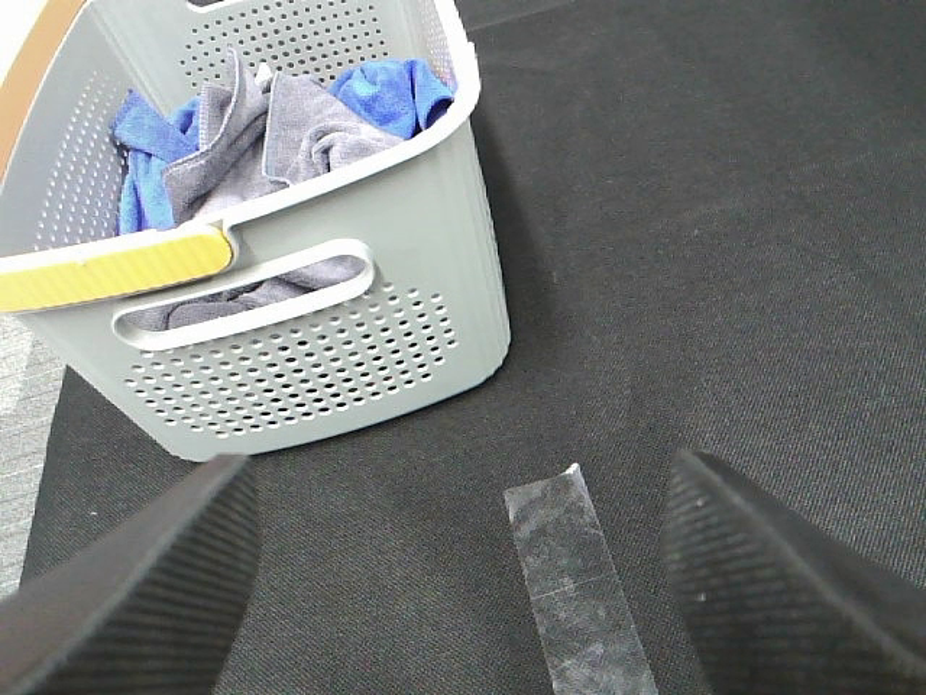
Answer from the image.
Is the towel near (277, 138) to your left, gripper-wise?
yes
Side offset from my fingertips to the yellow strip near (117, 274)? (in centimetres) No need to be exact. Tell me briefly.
Estimate: 14 cm to the left.
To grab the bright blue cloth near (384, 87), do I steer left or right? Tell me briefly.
Should be left.
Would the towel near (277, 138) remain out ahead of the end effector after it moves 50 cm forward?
no
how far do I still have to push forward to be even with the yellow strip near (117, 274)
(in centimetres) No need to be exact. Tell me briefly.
Estimated 18 cm.
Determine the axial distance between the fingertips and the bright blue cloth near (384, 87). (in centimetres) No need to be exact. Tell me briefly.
44 cm in the pointing direction.
